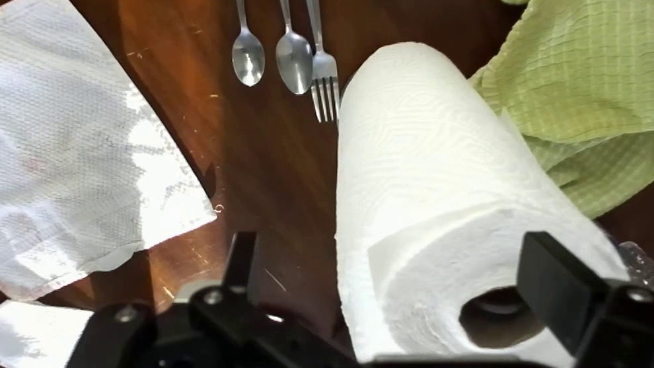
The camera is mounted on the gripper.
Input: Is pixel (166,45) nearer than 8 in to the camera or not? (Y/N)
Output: N
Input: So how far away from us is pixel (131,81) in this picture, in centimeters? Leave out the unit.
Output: 45.2
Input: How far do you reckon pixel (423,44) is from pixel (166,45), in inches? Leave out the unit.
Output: 9.3
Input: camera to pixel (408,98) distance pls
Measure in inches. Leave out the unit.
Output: 12.8
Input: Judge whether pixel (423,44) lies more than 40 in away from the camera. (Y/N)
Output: N
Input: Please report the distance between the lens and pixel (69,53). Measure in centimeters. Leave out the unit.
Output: 43.2
